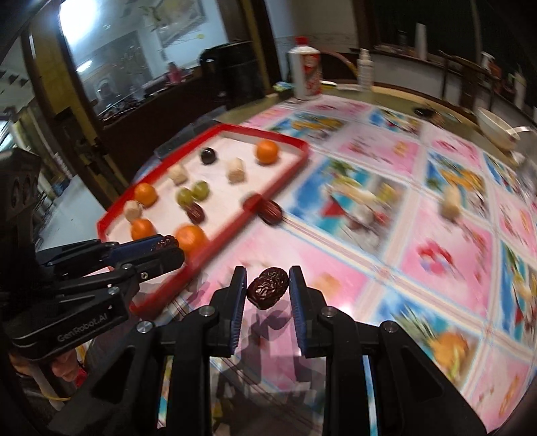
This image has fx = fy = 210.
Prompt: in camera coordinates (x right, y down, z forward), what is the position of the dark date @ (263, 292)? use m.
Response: (-0.001, 0.039, 0.108)

